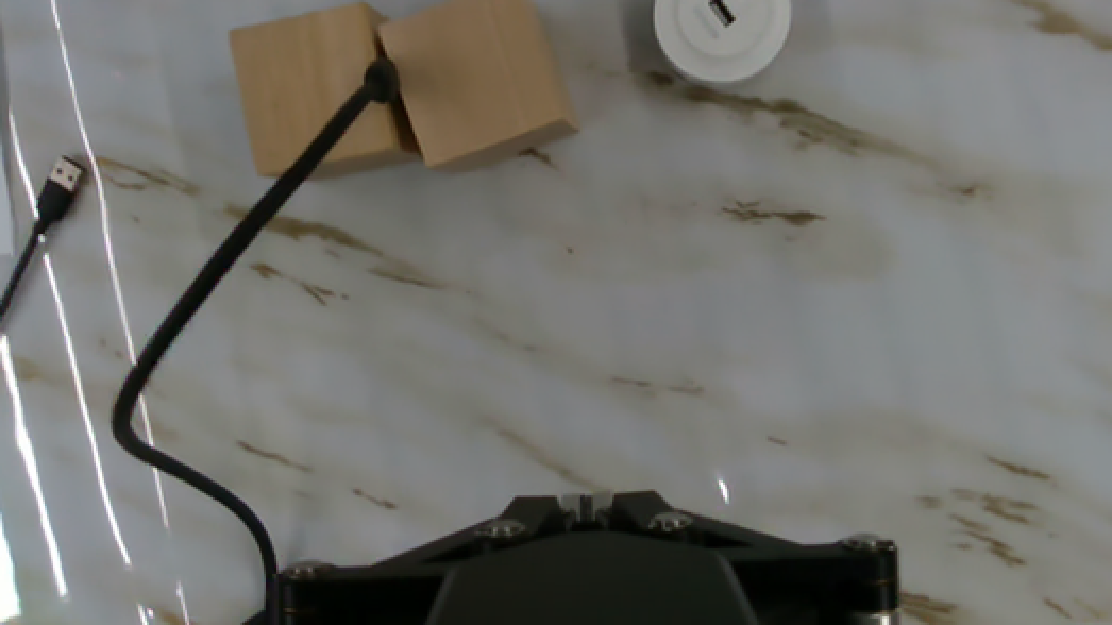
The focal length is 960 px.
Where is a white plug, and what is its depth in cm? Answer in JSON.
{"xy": [723, 1], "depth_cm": 41.6}
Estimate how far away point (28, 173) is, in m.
0.469
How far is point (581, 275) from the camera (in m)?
0.448
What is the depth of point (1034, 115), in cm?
42.6
